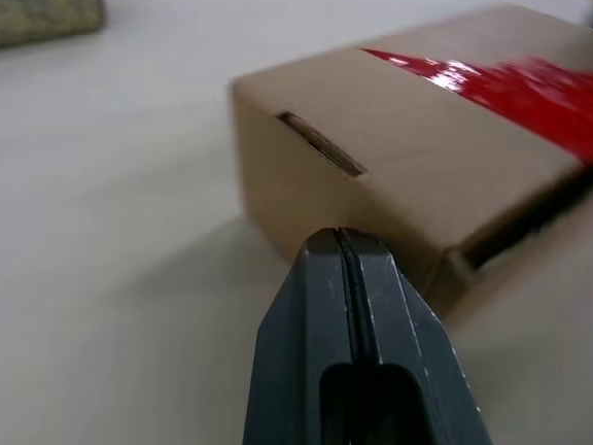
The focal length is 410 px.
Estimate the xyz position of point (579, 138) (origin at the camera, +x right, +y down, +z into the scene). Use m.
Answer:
(0.075, -0.022, 0.104)

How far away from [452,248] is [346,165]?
3.1cm

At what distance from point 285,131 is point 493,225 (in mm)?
53

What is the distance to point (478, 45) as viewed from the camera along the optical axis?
0.470ft

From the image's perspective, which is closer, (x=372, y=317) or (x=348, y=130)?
(x=372, y=317)

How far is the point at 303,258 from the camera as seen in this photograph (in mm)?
74

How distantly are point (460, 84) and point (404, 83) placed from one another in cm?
1.8

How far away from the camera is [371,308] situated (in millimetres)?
63

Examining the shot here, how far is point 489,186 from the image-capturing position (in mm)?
87

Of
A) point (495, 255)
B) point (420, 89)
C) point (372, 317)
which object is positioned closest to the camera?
point (372, 317)

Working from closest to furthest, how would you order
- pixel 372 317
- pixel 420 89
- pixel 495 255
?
pixel 372 317 → pixel 495 255 → pixel 420 89

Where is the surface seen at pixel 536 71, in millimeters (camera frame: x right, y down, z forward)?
(80, -50, 131)

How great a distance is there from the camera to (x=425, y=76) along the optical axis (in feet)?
0.409

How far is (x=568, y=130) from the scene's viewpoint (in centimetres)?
10.7

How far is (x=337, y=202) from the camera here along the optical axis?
0.097 m

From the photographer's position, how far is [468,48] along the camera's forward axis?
5.54 inches

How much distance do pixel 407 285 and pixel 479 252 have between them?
2.2 centimetres

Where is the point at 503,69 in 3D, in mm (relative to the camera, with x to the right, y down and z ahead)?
(69, -51, 131)

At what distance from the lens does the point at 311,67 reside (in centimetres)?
12.5

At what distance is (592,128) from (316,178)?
7.9 centimetres

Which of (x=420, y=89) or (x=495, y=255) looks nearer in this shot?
(x=495, y=255)

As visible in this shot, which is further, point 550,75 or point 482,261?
point 550,75
